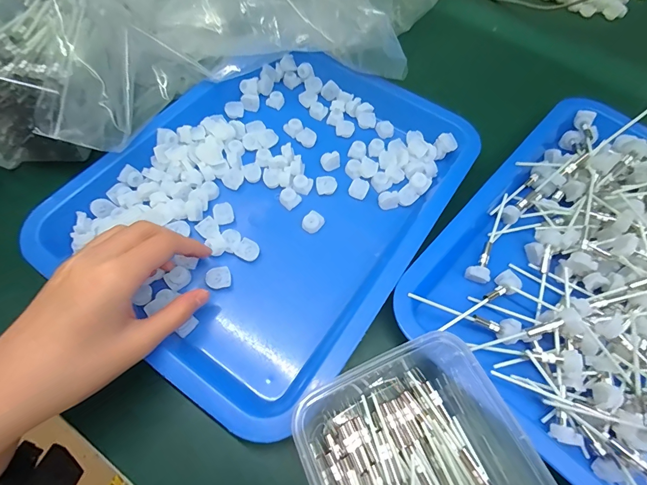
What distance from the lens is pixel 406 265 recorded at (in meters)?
0.274

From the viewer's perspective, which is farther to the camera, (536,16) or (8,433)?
(536,16)

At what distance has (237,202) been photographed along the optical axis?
0.325 metres

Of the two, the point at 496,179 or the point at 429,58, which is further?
the point at 429,58

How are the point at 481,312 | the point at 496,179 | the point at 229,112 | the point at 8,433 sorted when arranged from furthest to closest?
the point at 229,112
the point at 496,179
the point at 481,312
the point at 8,433

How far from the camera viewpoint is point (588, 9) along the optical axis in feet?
1.632

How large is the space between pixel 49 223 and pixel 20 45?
0.140 m

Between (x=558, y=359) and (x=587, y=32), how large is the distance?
1.596 feet

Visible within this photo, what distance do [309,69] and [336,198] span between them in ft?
0.536

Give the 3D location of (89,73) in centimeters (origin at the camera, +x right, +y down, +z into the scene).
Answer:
(-18.8, -13.6, 29.0)

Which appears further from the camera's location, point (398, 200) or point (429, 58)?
point (429, 58)

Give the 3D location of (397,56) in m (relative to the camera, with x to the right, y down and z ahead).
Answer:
(0.068, -0.171, 0.331)

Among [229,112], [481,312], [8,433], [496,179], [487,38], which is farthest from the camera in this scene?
[487,38]

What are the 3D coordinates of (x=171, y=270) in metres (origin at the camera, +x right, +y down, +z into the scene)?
(-0.120, 0.022, 0.286)

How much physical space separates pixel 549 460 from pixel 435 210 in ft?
0.629

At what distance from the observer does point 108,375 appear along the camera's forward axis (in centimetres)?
20.9

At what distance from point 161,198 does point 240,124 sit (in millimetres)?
108

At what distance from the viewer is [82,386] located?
0.642 feet

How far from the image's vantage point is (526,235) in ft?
1.058

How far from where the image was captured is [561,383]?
251mm

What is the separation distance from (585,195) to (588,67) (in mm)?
300

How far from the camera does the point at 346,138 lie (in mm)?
368

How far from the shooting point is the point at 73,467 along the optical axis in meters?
0.255
